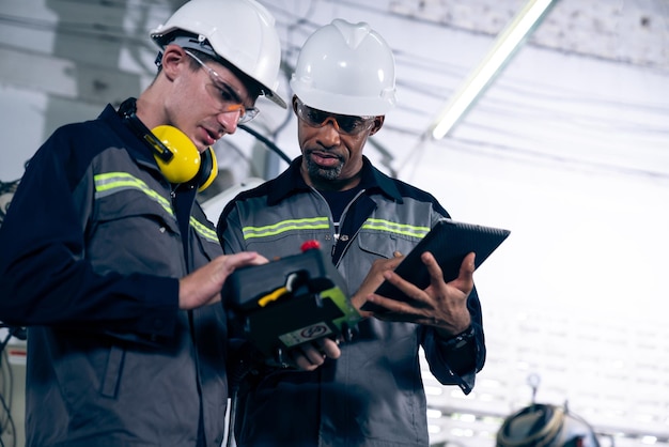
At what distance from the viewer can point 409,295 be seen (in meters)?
1.56

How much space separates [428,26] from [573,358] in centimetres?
193

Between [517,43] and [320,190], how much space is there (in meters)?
1.18

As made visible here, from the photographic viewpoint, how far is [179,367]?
1.34 meters

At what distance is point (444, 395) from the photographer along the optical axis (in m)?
3.23

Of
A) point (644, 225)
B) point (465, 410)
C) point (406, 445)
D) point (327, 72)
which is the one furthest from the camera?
point (644, 225)

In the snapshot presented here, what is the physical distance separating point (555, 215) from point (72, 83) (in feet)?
8.24

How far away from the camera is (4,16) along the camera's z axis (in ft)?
10.7

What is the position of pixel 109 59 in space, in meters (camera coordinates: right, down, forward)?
(-1.07, -0.78, 3.31)

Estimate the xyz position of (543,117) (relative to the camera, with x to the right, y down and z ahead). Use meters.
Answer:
(1.18, -0.60, 3.95)

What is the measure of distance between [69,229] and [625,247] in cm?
323

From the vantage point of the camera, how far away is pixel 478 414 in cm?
327

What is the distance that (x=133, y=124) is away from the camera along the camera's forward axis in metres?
1.53

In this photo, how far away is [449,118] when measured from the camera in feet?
11.3

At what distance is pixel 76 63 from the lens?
3.28 m

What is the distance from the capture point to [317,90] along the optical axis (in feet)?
6.95

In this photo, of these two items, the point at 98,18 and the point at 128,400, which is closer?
the point at 128,400

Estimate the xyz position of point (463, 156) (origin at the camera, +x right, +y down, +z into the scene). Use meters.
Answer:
(0.70, -0.36, 3.80)

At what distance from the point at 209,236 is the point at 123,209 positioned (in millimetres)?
368

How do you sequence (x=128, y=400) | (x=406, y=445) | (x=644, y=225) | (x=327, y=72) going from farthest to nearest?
(x=644, y=225) → (x=327, y=72) → (x=406, y=445) → (x=128, y=400)

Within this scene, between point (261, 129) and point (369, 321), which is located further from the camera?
point (261, 129)

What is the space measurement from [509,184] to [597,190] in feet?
1.80

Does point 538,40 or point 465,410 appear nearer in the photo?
point 465,410
